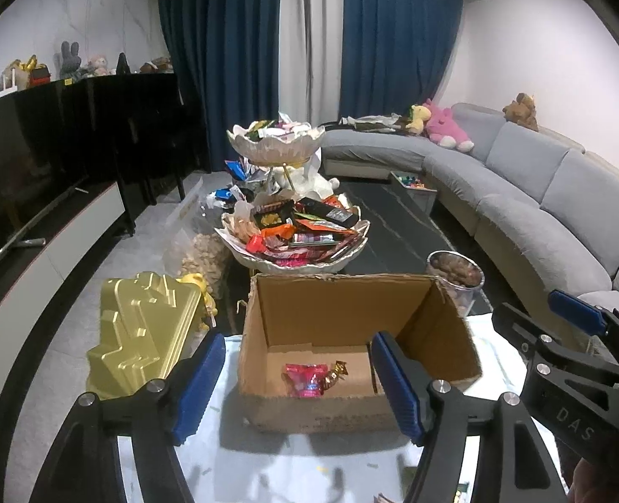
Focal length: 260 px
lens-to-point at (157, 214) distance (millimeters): 1649
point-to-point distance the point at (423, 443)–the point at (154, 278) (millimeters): 330
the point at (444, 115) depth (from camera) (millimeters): 2016
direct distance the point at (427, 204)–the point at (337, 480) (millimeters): 1660
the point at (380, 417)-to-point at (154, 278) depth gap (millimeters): 64
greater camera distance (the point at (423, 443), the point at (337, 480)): point at (337, 480)
